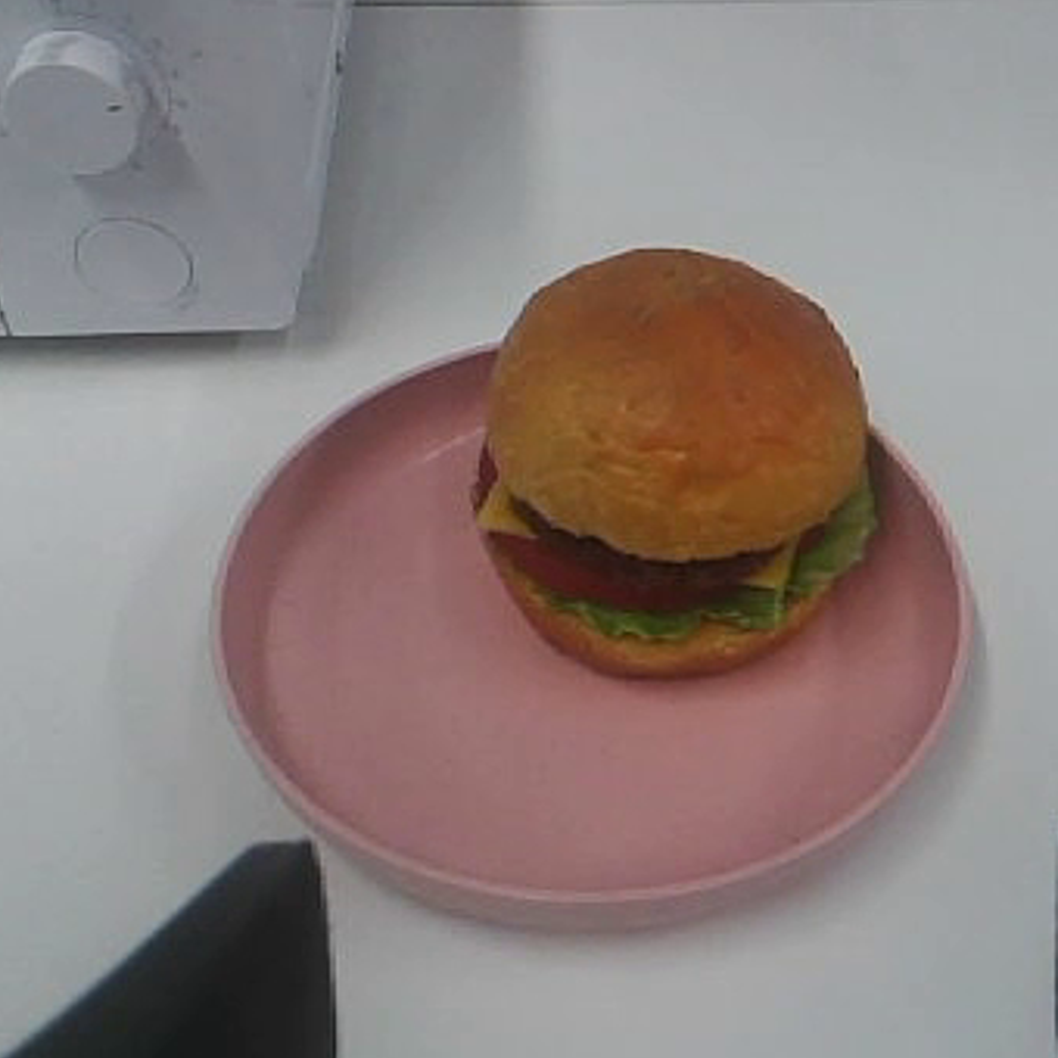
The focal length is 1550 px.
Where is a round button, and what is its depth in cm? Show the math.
Location: (132, 259)
Edge pixels: (76, 261), (191, 261)
Apparent span = 191 - 76 = 115 px
True span: about 3.5 cm
Distance = focal length * true span / apparent span = 1550 * 3.5 / 115 = 47.2 cm
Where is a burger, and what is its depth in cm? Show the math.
Location: (670, 477)
Edge pixels: (649, 249), (691, 673)
Apparent span = sqrt((691 - 649)^2 + (673 - 249)^2) = 426 px
True span: about 11.6 cm
Distance = focal length * true span / apparent span = 1550 * 11.6 / 426 = 42.2 cm
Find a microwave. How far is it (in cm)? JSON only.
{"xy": [7, 85], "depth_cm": 42.9}
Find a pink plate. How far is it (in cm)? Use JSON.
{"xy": [533, 788], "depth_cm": 41.7}
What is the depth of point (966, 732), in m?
0.438
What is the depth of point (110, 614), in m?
0.459
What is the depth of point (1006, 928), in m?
0.397
